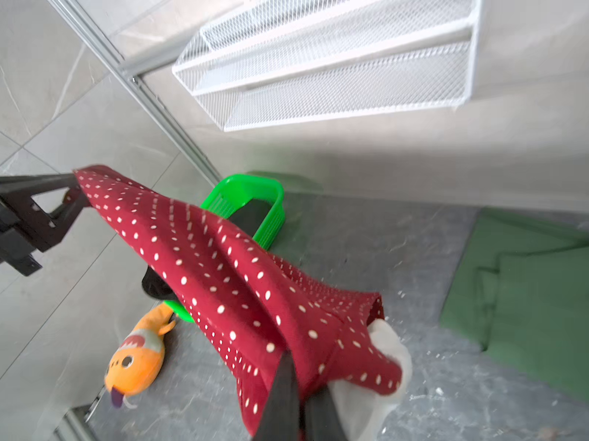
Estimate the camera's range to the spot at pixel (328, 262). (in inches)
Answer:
22.6 in
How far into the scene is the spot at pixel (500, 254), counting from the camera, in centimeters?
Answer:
43.5 cm
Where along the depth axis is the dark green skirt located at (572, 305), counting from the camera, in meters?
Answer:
0.361 m
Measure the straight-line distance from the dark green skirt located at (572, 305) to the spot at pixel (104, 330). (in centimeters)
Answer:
102.5 cm
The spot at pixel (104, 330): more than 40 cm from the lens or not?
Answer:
Yes
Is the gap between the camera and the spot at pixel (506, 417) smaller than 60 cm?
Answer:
Yes
